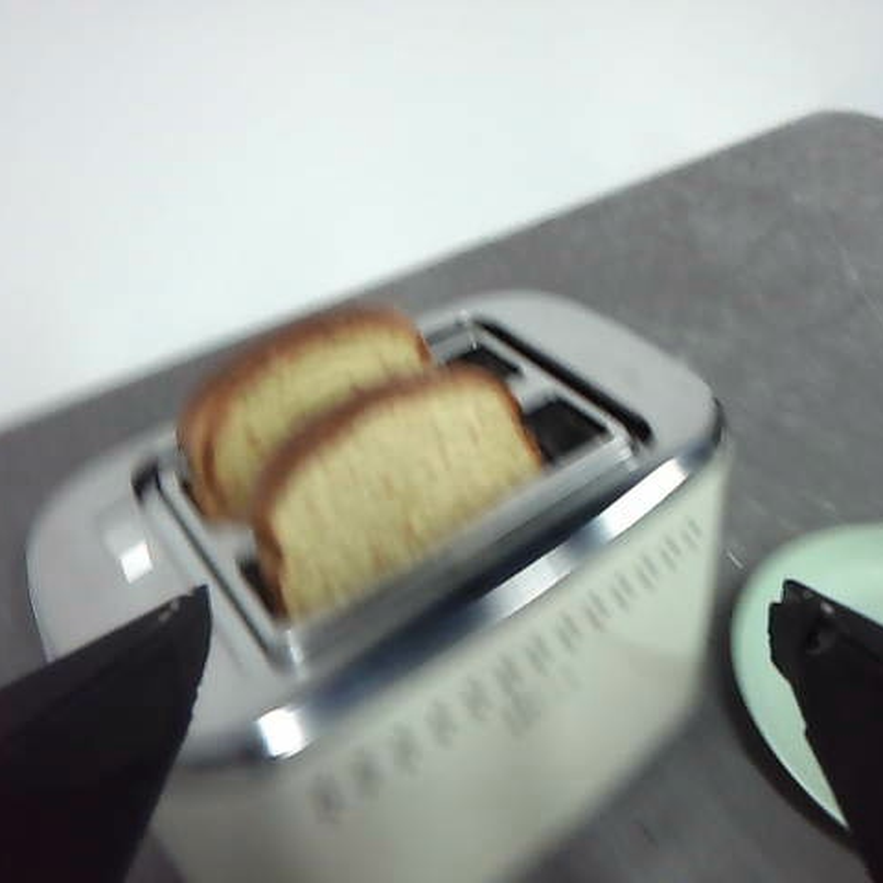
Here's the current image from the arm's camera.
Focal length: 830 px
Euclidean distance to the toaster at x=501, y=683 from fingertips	16.1 centimeters.
